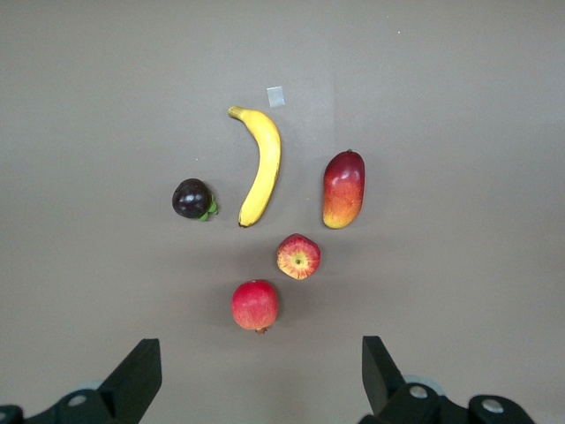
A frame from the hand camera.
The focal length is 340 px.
Left or right: where is the pomegranate relative to the jaws? left
In the left-right direction, how far is the small red apple at [298, 252] from the fingers? (in centimetres) right by 3.0
Is the small red apple at [298, 252] beyond where the jaws end up after a 80 centimetres advance along their pointing direction? No.
If the gripper moves 29 centimetres in the direction it points, is it still short of the pomegranate, or not? Yes.
Determine how far the end effector tips are from the banana. (in centimetres) 40.3
